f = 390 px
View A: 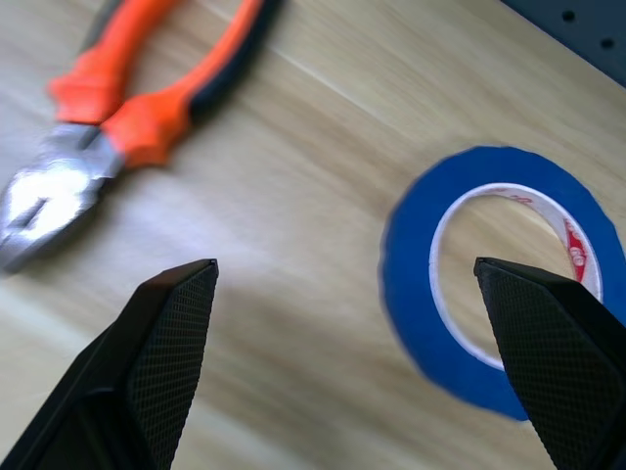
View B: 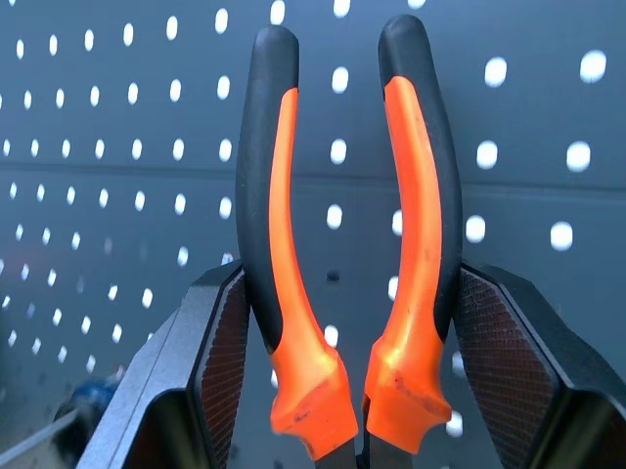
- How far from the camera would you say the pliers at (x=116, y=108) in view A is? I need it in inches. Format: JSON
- {"value_in": 5.1}
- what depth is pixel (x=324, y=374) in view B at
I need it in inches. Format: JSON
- {"value_in": 3.1}
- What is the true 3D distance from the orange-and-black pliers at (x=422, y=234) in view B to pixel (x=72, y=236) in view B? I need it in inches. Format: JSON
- {"value_in": 7.2}
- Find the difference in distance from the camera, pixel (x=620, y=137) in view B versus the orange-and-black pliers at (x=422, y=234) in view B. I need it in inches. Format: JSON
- {"value_in": 1.2}
